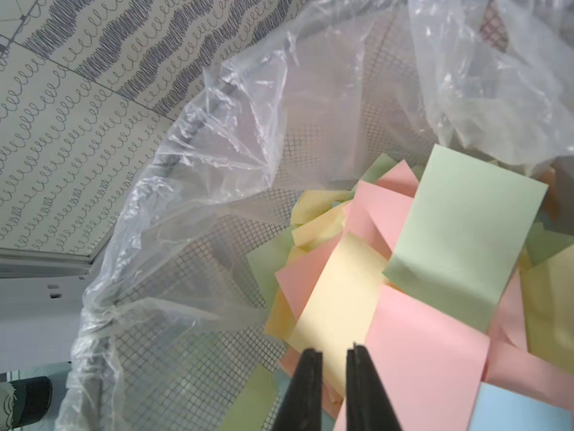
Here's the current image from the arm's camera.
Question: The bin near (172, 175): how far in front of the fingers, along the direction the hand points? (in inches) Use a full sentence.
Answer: In the pointing direction, the distance still to close between the jaws and the bin near (172, 175) is 2.8 inches.

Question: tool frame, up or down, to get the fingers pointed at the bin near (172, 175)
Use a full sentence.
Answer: To aim directly at the bin near (172, 175), the end effector must shift, in its own frame, up.

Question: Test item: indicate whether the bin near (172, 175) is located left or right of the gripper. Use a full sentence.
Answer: With the gripper as reference, the bin near (172, 175) sits to the left.

